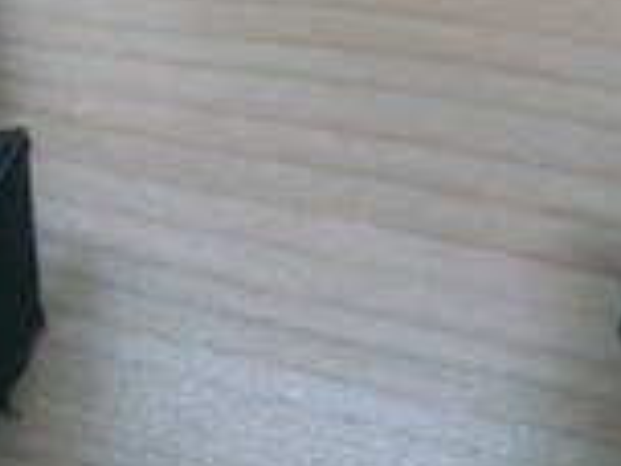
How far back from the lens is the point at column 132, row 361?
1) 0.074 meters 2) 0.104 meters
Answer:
2
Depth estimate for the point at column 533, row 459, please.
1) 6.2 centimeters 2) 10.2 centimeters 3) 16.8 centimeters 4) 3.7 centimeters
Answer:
2
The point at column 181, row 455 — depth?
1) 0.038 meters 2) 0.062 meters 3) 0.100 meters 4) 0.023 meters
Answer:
3
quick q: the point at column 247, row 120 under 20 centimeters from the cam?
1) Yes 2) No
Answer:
1
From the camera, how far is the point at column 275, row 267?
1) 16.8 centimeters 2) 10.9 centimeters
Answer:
2
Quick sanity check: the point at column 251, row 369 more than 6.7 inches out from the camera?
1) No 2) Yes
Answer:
1
